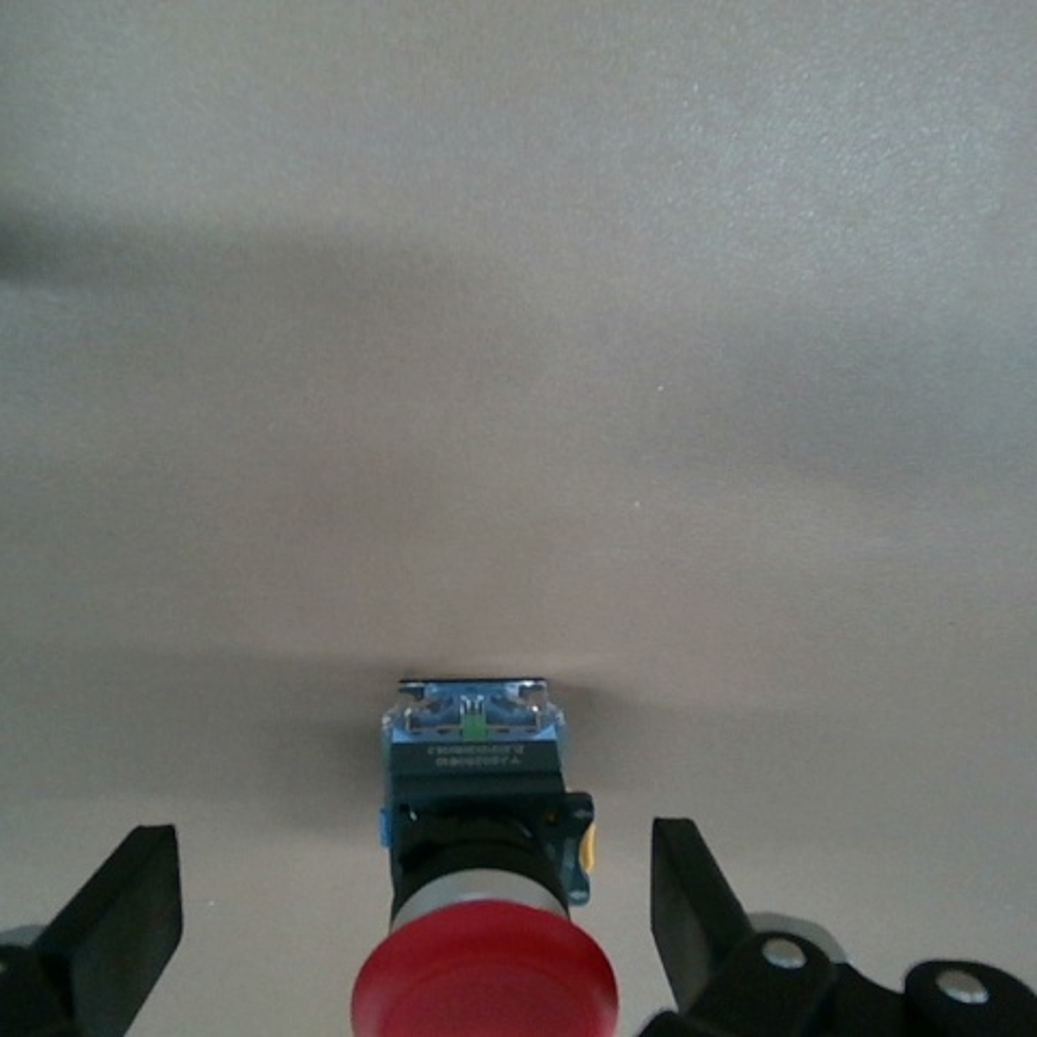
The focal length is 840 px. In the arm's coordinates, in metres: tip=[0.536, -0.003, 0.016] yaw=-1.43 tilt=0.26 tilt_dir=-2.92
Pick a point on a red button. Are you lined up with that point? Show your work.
Red button: pixel (485, 984)
Where the gripper would land: (418, 844)
Gap right in the image: about 0.011 m
Gap up in the image: about 0.011 m (measured parallel to the ground, though from here the point appears below the landing spot)
Image right, in the arm's axes = (cos(yaw), sin(yaw)) = (cos(-1.43), sin(-1.43)) = (0.140, -0.990)
Image up, in the arm's axes = (-sin(yaw), cos(yaw)) = (0.990, 0.140)
Move = gap right * image right + gap up * image up = 0.011 * (0.140, -0.990) + 0.011 * (0.990, 0.140) = (0.012, -0.009) m
New position = tip + move = (0.536, -0.003) + (0.012, -0.009) = (0.548, -0.012) m
Distance to move = sqrt(0.012^2 + (-0.009)^2) = 0.015 m
Lined up (within 0.02 m)? 0.015 < 0.02, so yes
